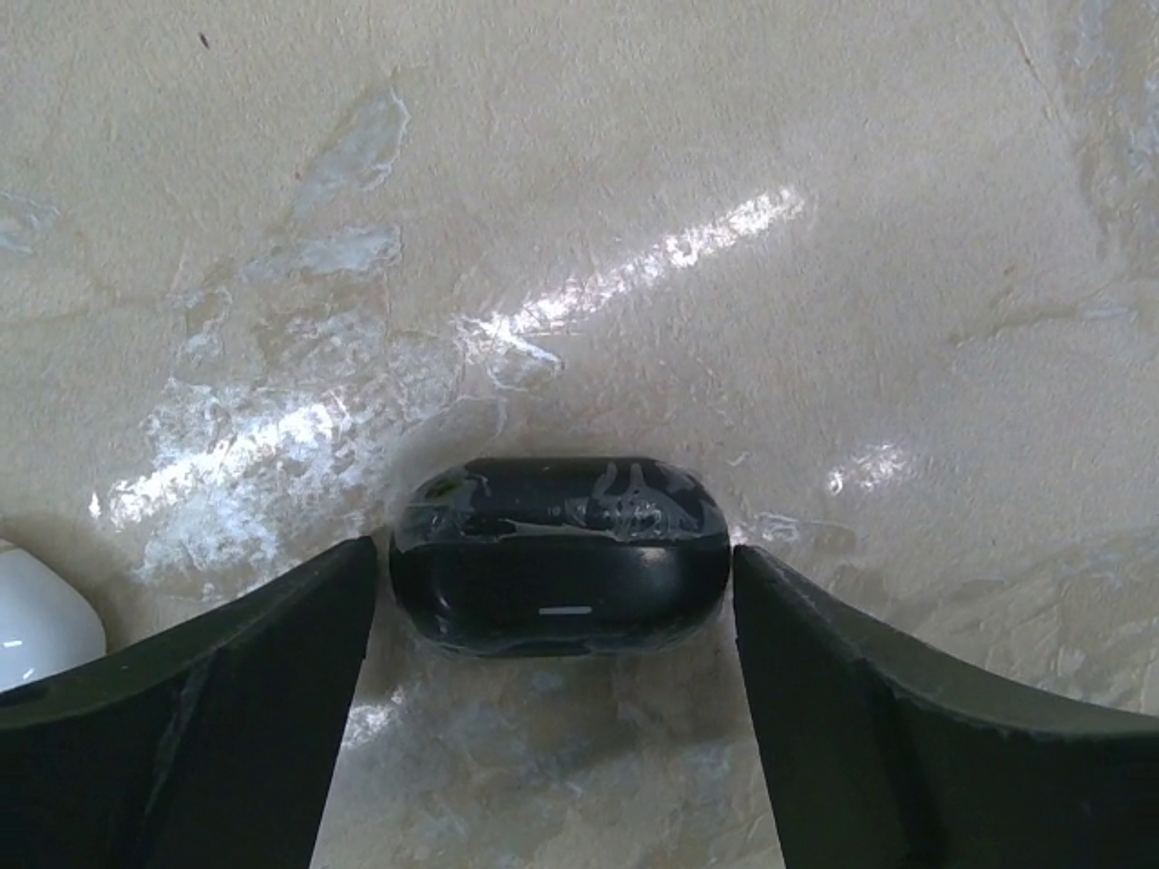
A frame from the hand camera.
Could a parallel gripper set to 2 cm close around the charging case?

No.

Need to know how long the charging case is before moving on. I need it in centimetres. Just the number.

6.5

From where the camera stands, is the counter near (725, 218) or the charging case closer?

charging case

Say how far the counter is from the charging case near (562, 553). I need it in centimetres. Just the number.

8.1

